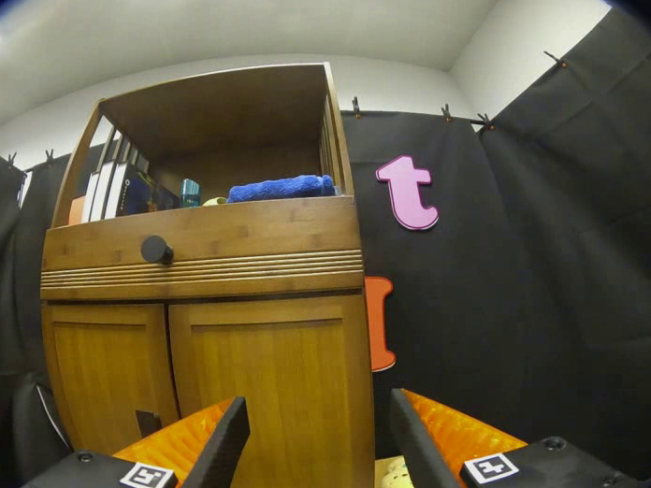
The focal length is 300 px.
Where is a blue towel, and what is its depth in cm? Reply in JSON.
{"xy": [281, 188], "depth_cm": 47.2}
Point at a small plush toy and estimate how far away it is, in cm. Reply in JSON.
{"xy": [397, 483], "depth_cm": 57.1}
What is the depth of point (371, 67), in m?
1.741
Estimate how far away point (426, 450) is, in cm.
8.6
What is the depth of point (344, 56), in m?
1.723
